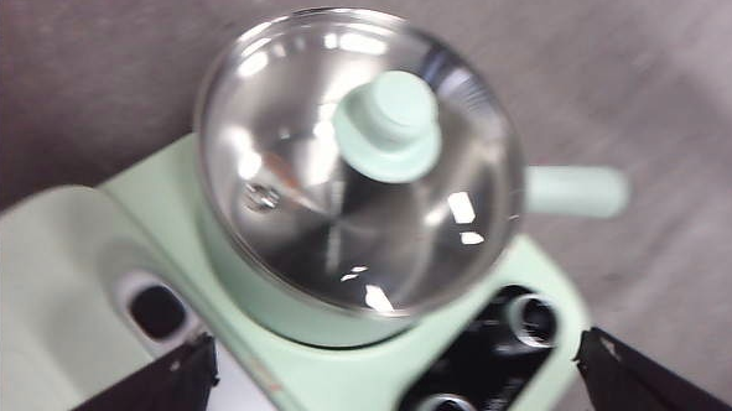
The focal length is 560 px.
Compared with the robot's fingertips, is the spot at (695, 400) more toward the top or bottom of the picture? bottom
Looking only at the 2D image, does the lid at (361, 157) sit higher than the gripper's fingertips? yes
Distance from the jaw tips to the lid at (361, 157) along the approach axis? approximately 12.6 centimetres
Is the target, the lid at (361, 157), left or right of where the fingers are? left
